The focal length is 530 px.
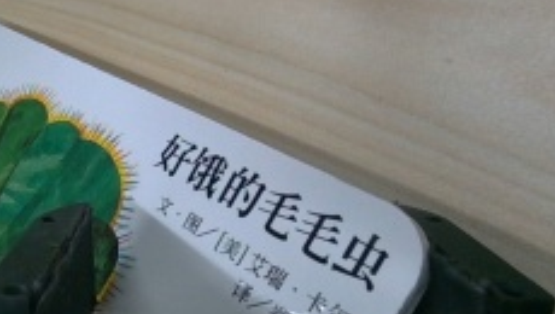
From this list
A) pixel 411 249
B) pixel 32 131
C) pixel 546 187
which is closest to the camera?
pixel 411 249

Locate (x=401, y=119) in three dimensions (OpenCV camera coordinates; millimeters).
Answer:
(27, -8, 127)

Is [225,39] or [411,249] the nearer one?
[411,249]

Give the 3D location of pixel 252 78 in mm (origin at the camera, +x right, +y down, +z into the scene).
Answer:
(-7, -21, 144)

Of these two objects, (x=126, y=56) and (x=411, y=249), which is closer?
(x=411, y=249)

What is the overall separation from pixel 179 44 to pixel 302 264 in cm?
9.3

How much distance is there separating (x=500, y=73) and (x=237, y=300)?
76 mm

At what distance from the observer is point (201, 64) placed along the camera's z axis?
151mm

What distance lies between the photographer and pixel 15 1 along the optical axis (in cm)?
19.1

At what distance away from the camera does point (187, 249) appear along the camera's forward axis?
0.10m

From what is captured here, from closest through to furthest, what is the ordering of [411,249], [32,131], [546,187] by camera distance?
[411,249] < [546,187] < [32,131]

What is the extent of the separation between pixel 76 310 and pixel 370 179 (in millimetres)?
72

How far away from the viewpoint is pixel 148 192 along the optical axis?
0.355ft

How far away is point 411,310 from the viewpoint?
8.0 centimetres

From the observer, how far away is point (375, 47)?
135 millimetres

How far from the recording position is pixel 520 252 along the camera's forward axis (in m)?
0.11

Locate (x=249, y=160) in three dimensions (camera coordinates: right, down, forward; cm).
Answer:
(-0.5, 0.1, 9.7)

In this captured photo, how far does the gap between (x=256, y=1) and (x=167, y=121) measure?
0.05 metres

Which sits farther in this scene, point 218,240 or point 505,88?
point 505,88

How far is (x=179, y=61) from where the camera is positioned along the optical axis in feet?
0.51

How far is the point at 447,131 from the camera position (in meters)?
0.12

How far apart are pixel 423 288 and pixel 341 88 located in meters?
0.07
